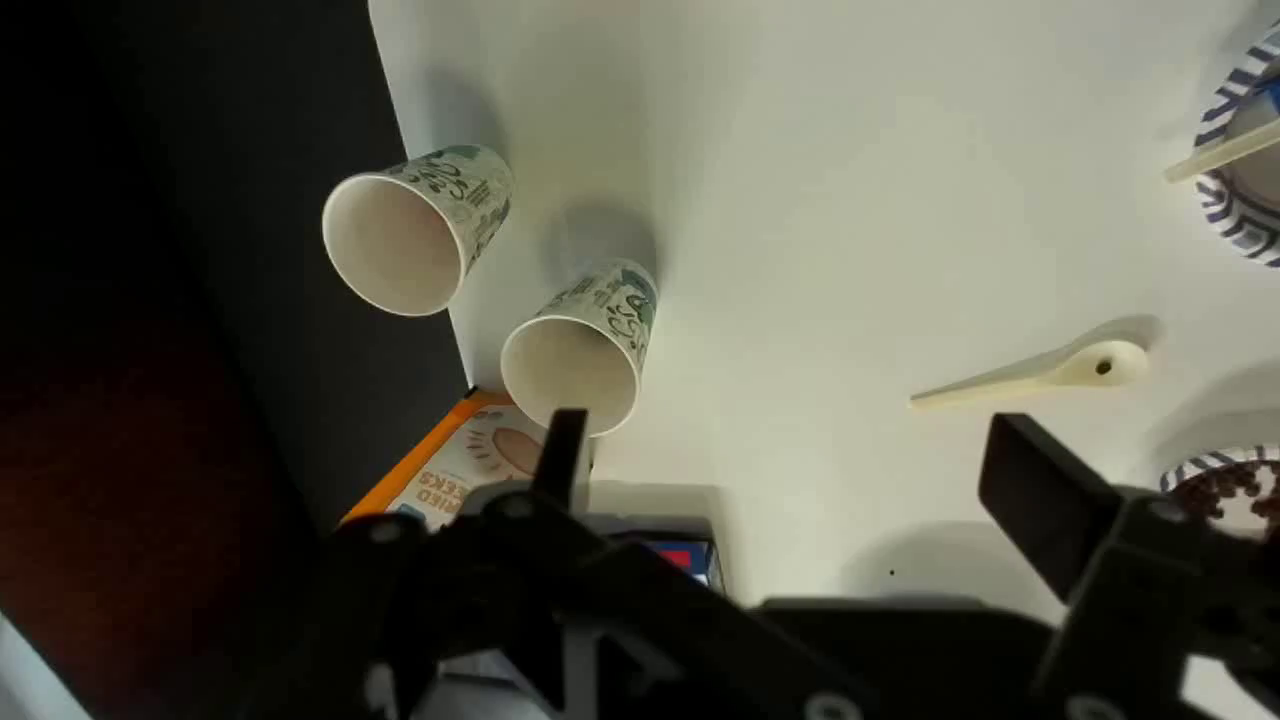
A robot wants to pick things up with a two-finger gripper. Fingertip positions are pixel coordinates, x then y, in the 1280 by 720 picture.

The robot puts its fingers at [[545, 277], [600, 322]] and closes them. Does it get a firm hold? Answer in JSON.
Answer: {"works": false, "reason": "slips"}

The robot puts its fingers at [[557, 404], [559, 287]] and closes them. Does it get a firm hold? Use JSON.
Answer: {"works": true}

